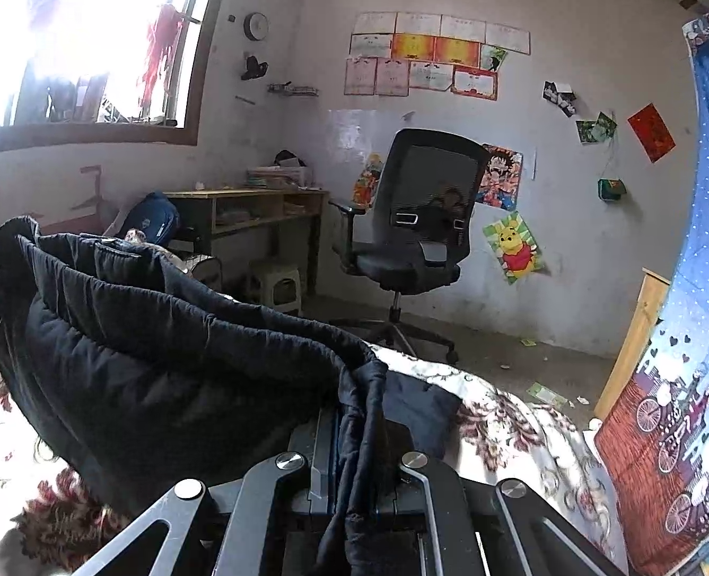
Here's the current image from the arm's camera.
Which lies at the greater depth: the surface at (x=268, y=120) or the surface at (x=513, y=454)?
In this photo, of the surface at (x=268, y=120) and the surface at (x=513, y=454), the more distant one is the surface at (x=268, y=120).
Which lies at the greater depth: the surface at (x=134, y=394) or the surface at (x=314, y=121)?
In this photo, of the surface at (x=134, y=394) and the surface at (x=314, y=121), the more distant one is the surface at (x=314, y=121).
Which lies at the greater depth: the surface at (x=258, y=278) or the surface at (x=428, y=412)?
In this photo, of the surface at (x=258, y=278) and the surface at (x=428, y=412), the more distant one is the surface at (x=258, y=278).
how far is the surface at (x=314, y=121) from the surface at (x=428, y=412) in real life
The surface at (x=428, y=412) and the surface at (x=314, y=121) sit about 6.7 feet from each other.
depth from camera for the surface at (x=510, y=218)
From the lens, the surface at (x=510, y=218) is about 5.8 feet away.
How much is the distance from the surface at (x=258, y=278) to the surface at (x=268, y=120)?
Going straight from the surface at (x=258, y=278) to the surface at (x=268, y=120) covers 3.4 feet.
